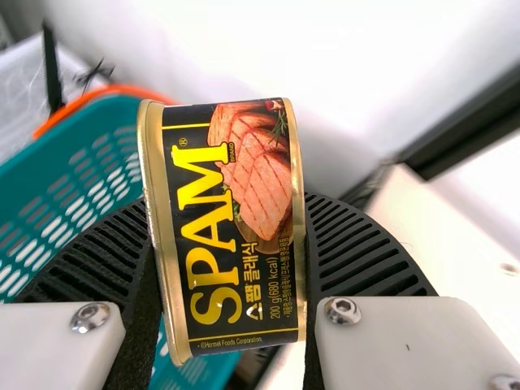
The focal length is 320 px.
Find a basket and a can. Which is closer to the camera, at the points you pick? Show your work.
Basket: pixel (76, 175), depth ~ 36.2 cm
Can: pixel (223, 178), depth ~ 9.5 cm
Comparison: 9.5 < 36.2
Answer: can
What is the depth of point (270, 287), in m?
0.099
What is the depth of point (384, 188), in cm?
35.6
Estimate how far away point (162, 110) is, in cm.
9.5
